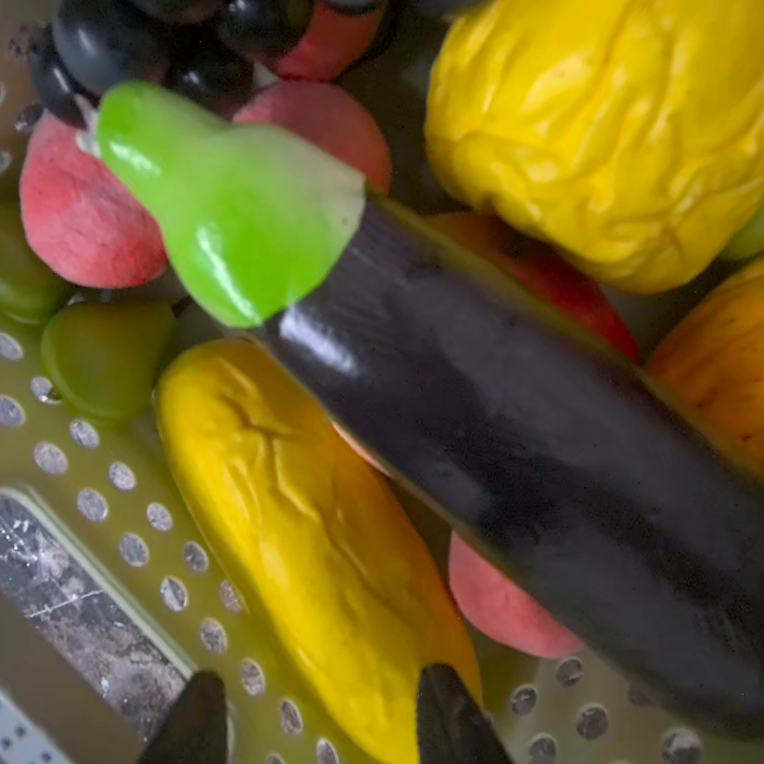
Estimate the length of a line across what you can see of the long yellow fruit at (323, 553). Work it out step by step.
Actual size ≈ 4.2 cm
Edge pixels: (252, 601), (399, 503)
Size in the image = √((399 - 252)² + (601 - 503)²) = 177 px
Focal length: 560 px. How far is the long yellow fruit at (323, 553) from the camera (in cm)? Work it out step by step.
Distance from the camera = focal length × actual size / size in the image = 560 × 4.2 / 177 = 13.3 cm
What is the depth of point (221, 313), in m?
0.09
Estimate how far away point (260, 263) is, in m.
0.09
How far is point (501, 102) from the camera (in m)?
0.09
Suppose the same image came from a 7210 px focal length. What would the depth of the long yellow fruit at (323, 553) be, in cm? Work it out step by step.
Distance from the camera = focal length × actual size / size in the image = 7210 × 4.2 / 177 = 171.1 cm
